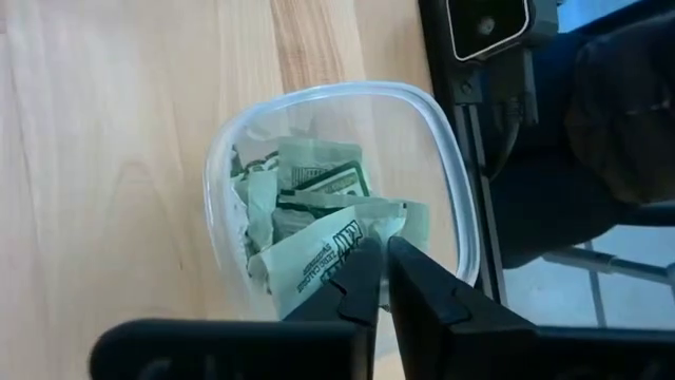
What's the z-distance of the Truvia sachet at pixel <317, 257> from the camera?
99mm

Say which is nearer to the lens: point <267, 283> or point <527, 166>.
point <267, 283>

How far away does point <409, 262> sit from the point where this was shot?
85mm

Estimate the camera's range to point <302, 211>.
109mm

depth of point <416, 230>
111mm

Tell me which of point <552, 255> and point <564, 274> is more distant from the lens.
point <564, 274>

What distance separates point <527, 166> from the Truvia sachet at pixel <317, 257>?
590mm

